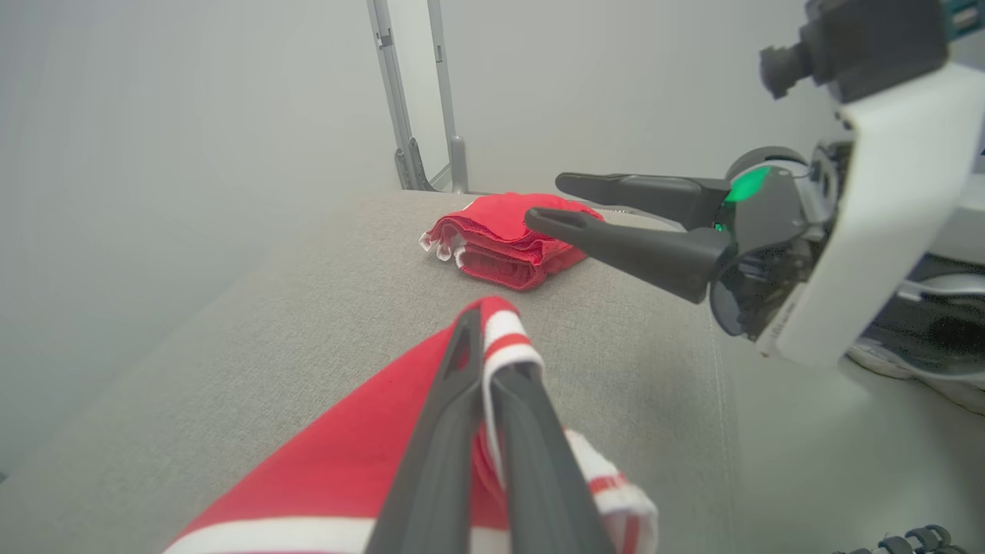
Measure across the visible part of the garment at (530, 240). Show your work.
Actual size ≈ 13.7 cm
Edge pixels: (447, 214), (583, 257)
Size in pixels = √((583 − 447)² + (257 − 214)²) = 143 px
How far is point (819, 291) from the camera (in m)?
0.11
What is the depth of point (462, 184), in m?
1.10
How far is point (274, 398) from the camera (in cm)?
27.2
